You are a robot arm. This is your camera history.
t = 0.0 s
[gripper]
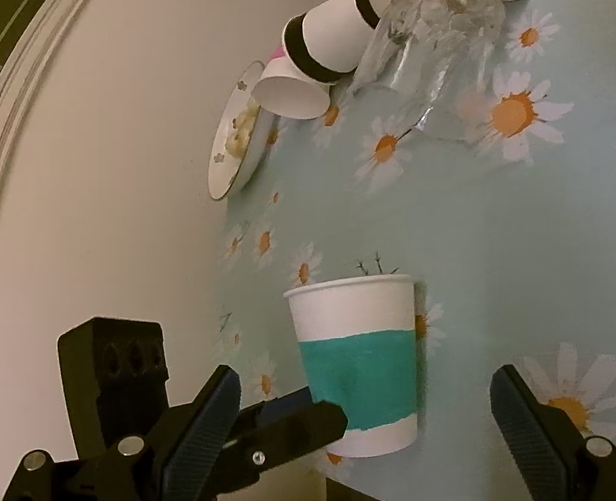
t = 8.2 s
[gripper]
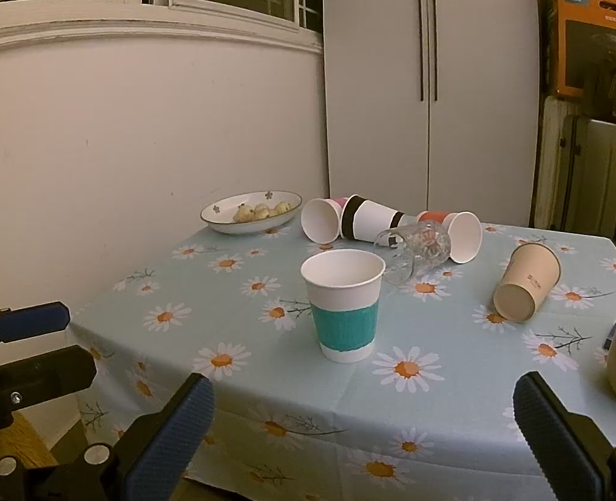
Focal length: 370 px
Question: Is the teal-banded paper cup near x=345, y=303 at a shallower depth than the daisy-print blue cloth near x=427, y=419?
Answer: no

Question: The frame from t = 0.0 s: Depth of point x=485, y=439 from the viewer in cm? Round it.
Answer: 15 cm

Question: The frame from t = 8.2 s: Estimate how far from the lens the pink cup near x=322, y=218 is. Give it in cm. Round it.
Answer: 60 cm

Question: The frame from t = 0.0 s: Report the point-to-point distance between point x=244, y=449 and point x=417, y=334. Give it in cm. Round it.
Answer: 12 cm

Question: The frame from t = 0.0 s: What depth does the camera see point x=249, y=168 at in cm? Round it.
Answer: 45 cm

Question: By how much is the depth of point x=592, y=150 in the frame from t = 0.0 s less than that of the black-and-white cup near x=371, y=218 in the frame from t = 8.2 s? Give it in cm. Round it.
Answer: 44 cm

